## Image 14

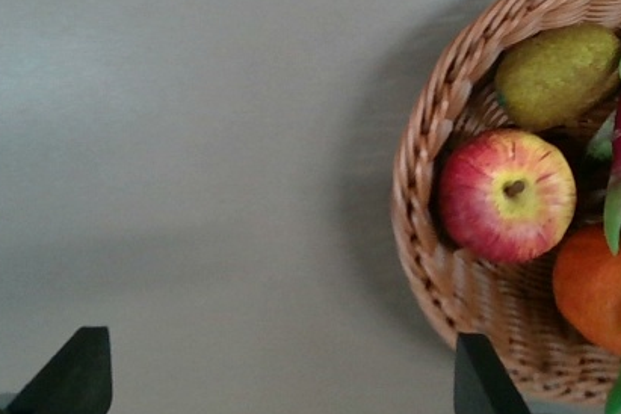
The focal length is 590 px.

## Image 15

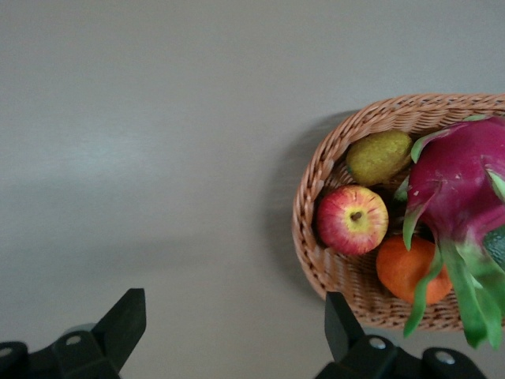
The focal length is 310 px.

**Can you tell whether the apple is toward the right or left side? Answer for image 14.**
right

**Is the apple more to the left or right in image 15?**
right

